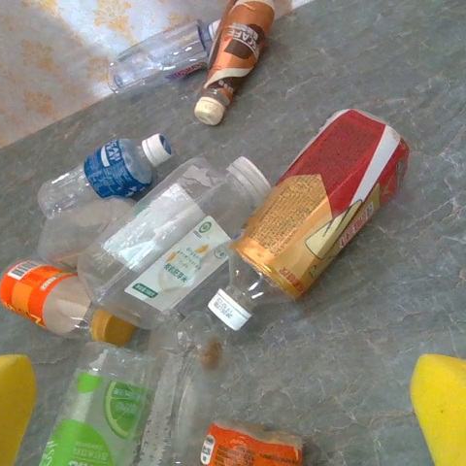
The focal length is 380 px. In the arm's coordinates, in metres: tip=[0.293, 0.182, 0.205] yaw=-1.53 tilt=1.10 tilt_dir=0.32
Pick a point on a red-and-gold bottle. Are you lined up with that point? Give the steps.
Red-and-gold bottle: pixel (324, 218)
Going straight down, the gripper lands at: (367, 434)
Gap right in the image ≈ 0.007 m (measured parallel to the ground, though from here the point appears left of the landing spot)
Gap up in the image ≈ 0.125 m
Image right, in the arm's axes = (cos(yaw), sin(yaw)) = (cos(-1.53), sin(-1.53)) = (0.041, -0.999)
Image up, in the arm's axes = (-sin(yaw), cos(yaw)) = (0.999, 0.041)
Move = gap right × image right + gap up × image up = 0.007 × (0.041, -0.999) + 0.125 × (0.999, 0.041) = (0.125, -0.002) m
Goal = tip + move = (0.293, 0.182) + (0.125, -0.002) = (0.418, 0.180) m
Length of the move = √(0.125² + (-0.002)²) = 0.125 m
Lined up (within 0.02 m)? 0.125 ≥ 0.02, so no
